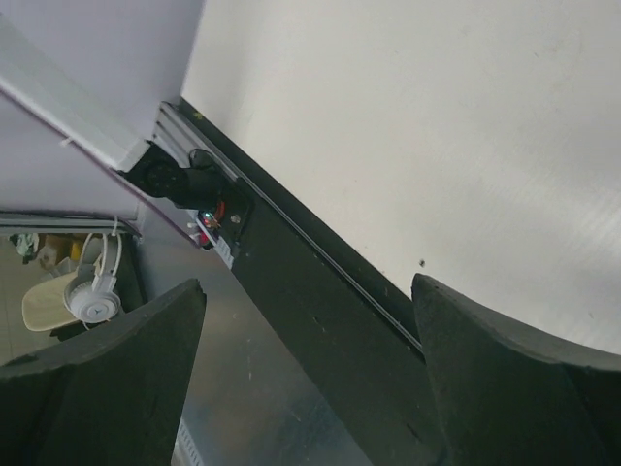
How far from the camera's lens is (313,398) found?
1.474 ft

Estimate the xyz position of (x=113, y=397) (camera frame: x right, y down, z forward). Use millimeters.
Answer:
(-43, 34, 81)

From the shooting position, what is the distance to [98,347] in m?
0.081

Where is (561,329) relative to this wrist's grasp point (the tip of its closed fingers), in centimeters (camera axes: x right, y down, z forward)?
(18.2, 4.9, 12.1)

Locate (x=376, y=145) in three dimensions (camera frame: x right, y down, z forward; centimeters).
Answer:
(6.8, -9.6, 39.1)

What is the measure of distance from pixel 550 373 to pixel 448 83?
327mm

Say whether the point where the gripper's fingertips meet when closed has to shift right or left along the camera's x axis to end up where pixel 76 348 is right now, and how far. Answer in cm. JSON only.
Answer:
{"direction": "left", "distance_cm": 5.0}

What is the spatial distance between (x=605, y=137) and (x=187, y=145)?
0.631 m

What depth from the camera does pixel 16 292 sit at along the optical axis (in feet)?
9.116

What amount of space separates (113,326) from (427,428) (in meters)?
0.329

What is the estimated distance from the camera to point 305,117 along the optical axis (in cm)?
47.2

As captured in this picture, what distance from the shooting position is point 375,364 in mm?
386

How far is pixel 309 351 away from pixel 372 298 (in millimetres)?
114

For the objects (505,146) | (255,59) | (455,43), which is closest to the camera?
(505,146)

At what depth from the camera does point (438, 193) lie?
0.342 metres

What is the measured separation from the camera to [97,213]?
2.739 feet

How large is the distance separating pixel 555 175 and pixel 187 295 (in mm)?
273

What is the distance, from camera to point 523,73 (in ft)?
0.955

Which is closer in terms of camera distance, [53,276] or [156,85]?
[156,85]

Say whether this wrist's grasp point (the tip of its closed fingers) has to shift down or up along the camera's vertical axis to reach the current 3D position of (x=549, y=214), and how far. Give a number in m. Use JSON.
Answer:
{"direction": "up", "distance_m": 0.035}

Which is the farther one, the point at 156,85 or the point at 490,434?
the point at 156,85

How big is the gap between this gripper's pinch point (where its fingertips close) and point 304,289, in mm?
317

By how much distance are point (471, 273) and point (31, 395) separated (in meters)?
0.316

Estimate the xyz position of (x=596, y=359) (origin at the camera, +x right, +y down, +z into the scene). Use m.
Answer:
(0.049, 0.021, 0.065)

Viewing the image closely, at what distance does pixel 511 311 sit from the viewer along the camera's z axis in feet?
0.969

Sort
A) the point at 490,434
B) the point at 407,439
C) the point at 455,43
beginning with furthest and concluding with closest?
the point at 407,439 > the point at 455,43 > the point at 490,434
